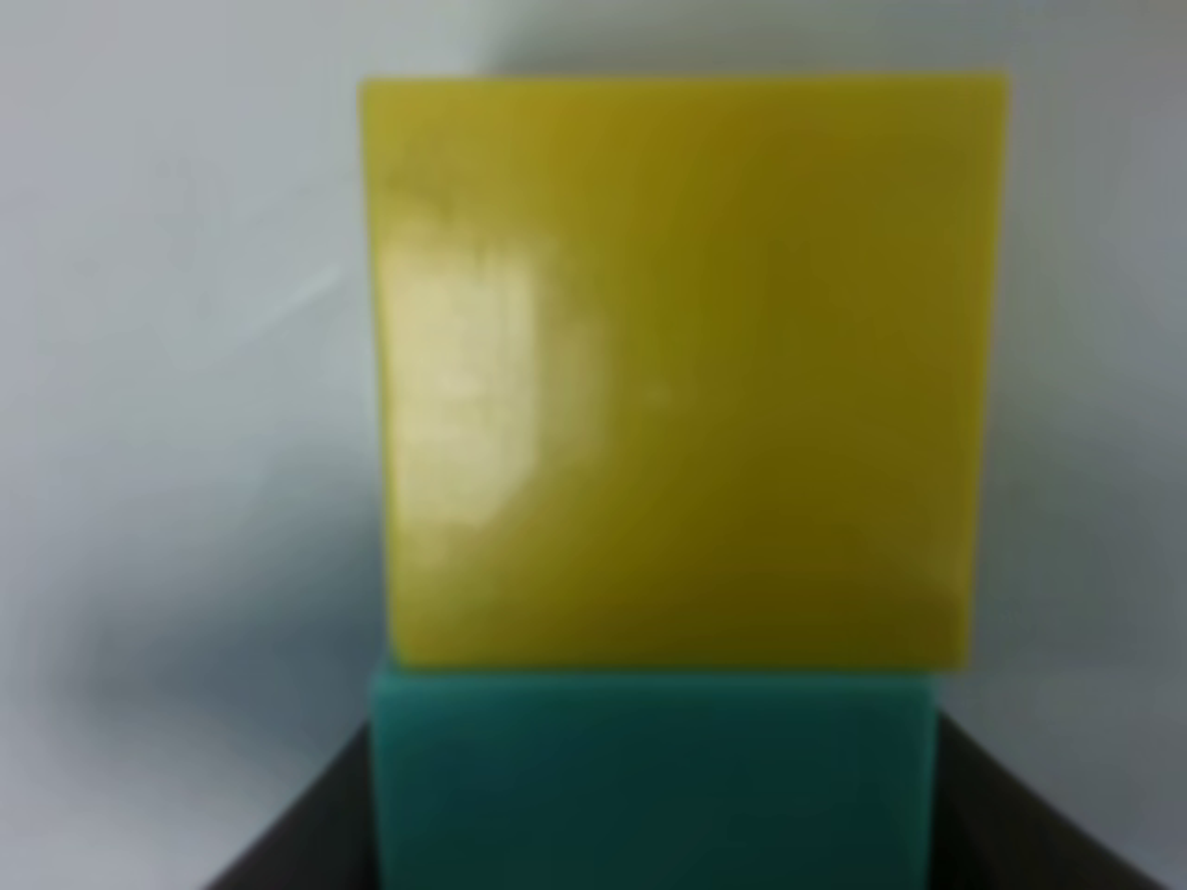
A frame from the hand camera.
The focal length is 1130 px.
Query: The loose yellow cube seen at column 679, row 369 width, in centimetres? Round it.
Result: 5 cm
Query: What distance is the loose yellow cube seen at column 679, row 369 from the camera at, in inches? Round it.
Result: 3 in
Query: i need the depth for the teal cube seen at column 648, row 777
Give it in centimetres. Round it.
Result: 9 cm
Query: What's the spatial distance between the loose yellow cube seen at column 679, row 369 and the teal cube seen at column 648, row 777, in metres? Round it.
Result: 0.03 m
